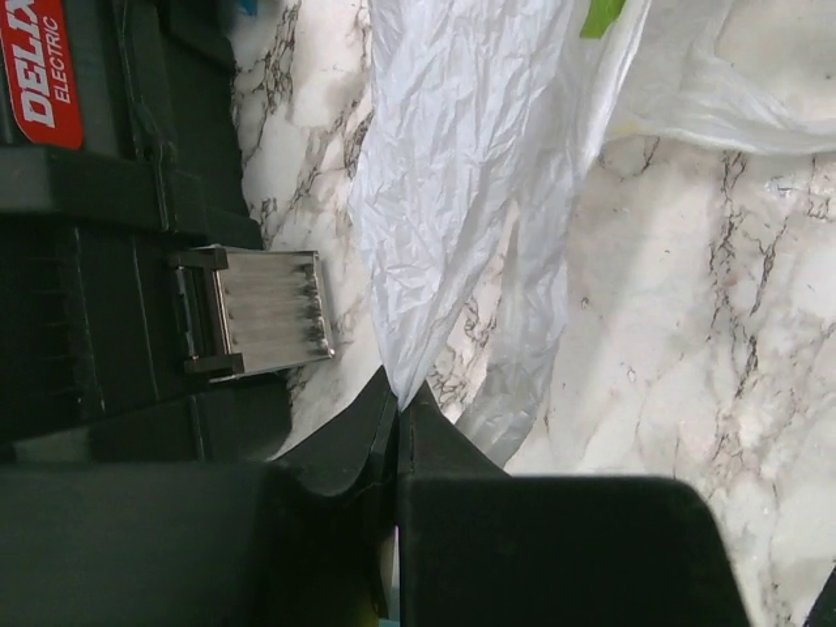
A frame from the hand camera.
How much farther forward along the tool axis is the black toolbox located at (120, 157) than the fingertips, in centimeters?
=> 10.9 centimeters
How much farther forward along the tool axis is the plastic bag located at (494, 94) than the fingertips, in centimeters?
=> 4.2 centimeters
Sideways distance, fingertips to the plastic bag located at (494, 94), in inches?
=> right: 1.0 inches
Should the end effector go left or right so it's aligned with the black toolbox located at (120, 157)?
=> left
